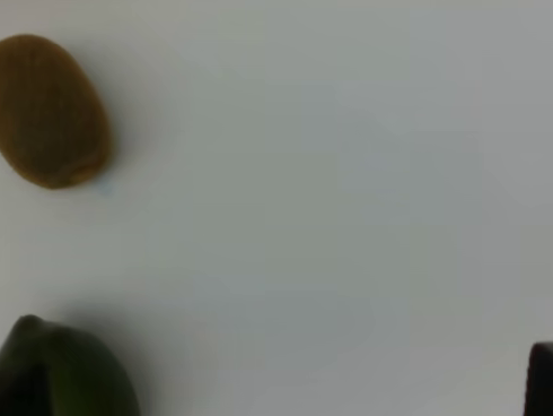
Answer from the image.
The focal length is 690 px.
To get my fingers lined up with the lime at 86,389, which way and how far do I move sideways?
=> left by 0.071 m
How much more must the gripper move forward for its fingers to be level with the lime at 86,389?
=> 0.131 m
